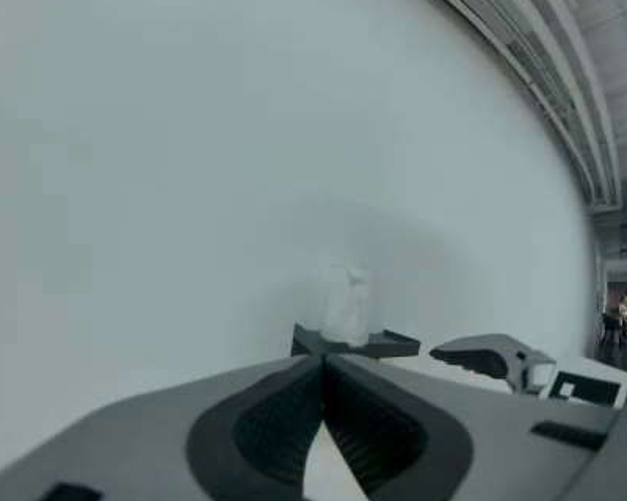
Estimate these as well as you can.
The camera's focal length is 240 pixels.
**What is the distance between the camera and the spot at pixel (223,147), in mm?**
306 mm or so.

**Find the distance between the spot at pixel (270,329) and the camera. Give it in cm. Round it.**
It's about 32 cm away.

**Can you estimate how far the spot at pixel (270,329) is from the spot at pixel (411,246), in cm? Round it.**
It's about 30 cm.

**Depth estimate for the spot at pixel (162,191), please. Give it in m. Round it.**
Maybe 0.27 m.

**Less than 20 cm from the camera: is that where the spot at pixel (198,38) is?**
no

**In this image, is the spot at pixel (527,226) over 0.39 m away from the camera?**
yes

